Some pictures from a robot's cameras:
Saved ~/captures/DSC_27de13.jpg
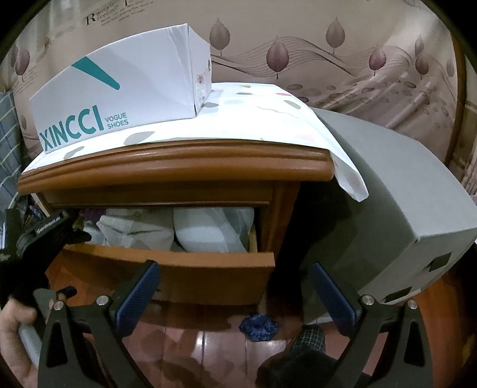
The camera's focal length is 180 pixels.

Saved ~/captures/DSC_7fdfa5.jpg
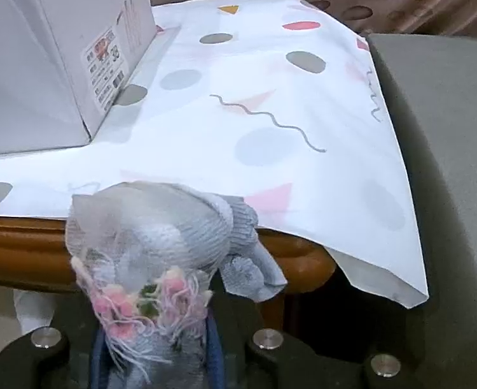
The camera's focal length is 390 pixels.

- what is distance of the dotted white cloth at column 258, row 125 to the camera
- approx. 214 mm
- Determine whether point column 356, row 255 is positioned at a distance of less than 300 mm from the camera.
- yes
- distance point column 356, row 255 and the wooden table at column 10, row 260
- approx. 163 mm
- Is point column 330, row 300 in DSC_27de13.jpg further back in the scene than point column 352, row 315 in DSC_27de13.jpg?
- yes
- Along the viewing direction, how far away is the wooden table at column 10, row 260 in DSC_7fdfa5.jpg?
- approx. 170 mm
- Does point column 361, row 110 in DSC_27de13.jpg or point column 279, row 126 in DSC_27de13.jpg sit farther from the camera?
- point column 361, row 110 in DSC_27de13.jpg
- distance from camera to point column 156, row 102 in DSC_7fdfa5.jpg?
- approx. 251 mm
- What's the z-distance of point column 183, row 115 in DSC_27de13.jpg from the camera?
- approx. 179 mm
